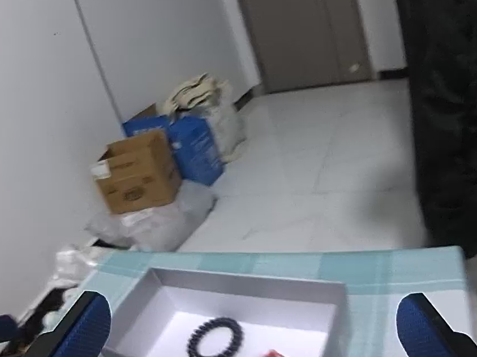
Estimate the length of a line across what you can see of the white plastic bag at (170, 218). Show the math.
Physical size ≈ 43.5 cm
Edges: (106, 241), (214, 203)
Size in pixels = √((214 - 106)² + (241 - 203)²) = 114 px
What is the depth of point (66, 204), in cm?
112.9
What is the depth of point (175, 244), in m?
1.17
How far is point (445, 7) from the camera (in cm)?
29.4
